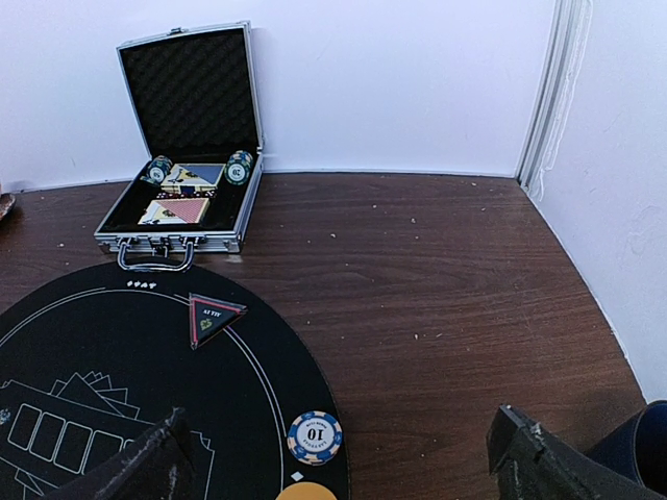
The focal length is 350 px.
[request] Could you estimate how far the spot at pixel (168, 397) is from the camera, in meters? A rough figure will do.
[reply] around 0.27 meters
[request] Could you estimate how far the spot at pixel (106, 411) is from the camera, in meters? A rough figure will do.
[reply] around 0.25 meters
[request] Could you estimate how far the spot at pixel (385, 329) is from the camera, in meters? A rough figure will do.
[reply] around 0.34 meters
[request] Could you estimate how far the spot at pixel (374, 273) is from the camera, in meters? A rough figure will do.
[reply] around 0.40 meters
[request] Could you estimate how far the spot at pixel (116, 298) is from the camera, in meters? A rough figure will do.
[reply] around 0.35 meters
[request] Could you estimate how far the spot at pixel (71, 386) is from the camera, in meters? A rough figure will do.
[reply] around 0.26 meters
